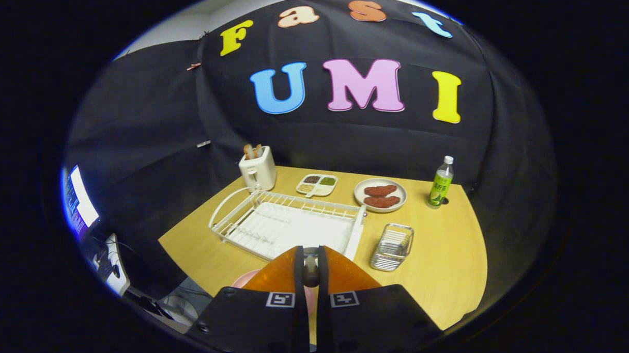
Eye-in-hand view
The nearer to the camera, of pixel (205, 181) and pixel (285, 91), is pixel (285, 91).
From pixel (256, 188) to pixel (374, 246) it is 522 millimeters.
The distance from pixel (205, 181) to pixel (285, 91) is 858 millimeters.
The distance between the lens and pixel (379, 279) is 298 millimeters.
